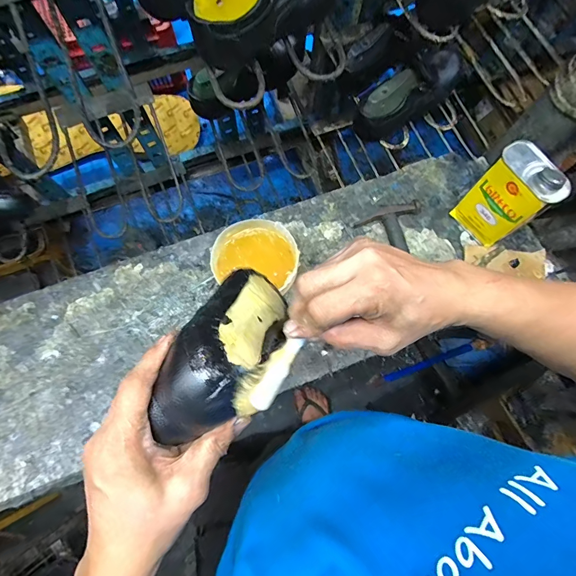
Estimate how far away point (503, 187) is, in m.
0.610
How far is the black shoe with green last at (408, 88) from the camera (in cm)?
74.3
